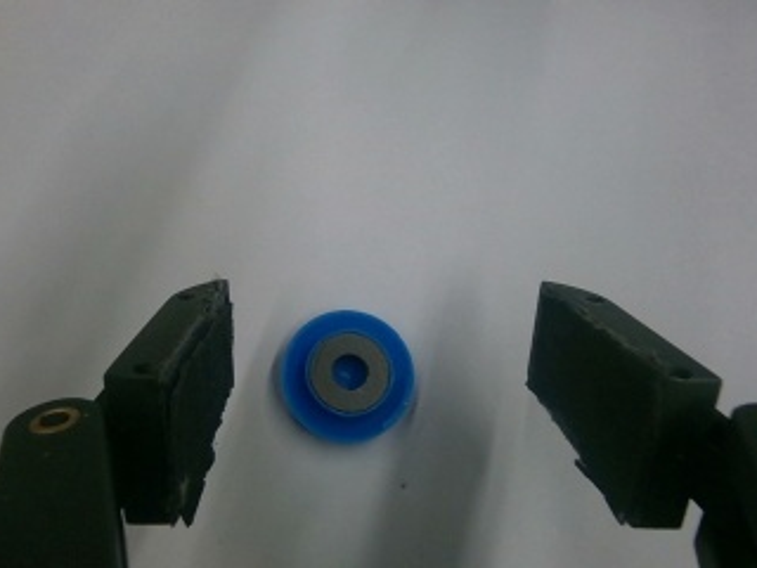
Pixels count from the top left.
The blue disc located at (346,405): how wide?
2.9 cm.
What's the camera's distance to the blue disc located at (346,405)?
11.1 cm.
